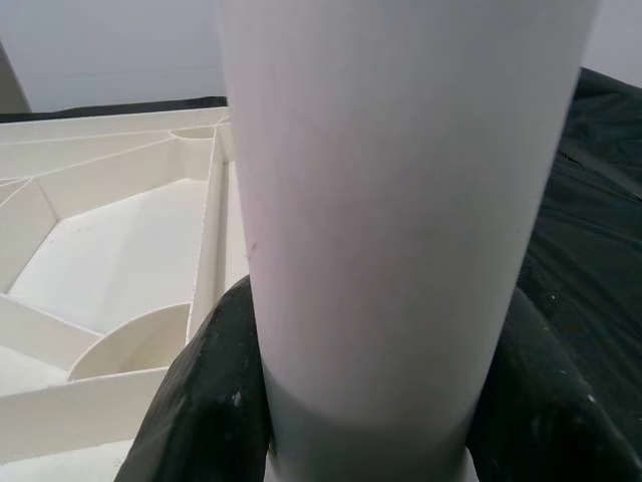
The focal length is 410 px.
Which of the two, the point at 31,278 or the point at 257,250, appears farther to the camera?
the point at 31,278

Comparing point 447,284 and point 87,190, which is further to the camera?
point 87,190

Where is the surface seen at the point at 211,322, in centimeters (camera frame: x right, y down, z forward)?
(-1.8, 1.4, 6.7)

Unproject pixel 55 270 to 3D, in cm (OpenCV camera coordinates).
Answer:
(-13.7, 1.7, 21.1)

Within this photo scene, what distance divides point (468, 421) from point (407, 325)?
0.077 ft

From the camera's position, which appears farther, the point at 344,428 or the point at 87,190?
the point at 87,190

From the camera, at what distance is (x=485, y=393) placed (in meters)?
0.061

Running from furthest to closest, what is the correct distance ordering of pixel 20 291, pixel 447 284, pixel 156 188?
pixel 156 188
pixel 20 291
pixel 447 284

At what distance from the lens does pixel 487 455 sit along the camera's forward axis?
2.43 inches

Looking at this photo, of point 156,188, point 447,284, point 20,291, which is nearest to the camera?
point 447,284

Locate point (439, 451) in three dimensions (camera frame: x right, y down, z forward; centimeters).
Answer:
(1.8, 3.2, 6.1)

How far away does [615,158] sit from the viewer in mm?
277

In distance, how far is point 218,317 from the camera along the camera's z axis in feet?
0.220

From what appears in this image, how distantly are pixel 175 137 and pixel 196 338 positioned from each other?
0.898ft

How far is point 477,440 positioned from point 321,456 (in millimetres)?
24

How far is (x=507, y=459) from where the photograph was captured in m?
0.058

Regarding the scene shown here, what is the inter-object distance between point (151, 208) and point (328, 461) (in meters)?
0.236

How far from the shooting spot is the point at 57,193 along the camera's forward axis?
10.21 inches

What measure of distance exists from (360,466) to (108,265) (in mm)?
195

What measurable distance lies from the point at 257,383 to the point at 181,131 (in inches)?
11.47

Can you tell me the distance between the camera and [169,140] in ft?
0.984

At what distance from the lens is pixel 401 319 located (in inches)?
2.00

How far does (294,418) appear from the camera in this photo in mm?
61
